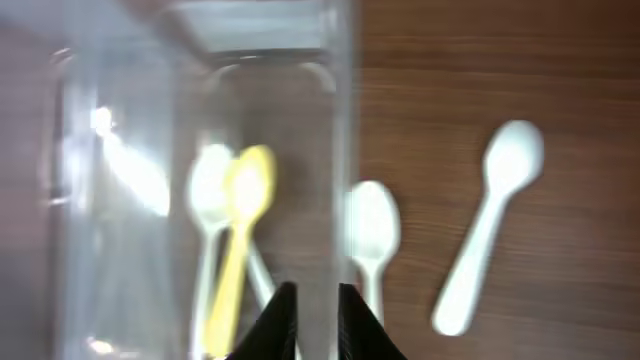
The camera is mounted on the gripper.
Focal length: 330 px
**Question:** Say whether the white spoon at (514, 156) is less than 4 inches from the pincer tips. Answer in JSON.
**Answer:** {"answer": false}

